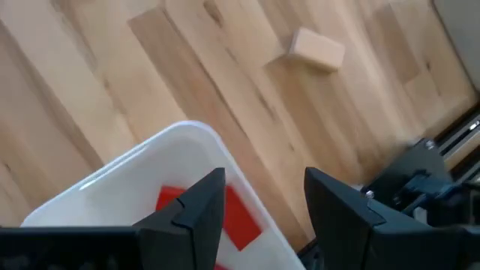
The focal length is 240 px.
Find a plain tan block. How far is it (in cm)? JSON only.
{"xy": [313, 48], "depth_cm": 27.2}
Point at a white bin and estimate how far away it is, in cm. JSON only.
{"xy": [110, 199], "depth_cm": 22.9}
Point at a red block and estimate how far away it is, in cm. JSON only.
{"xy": [241, 226], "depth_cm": 25.0}
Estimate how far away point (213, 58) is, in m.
0.256
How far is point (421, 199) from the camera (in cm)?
25.6
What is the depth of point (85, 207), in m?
0.223
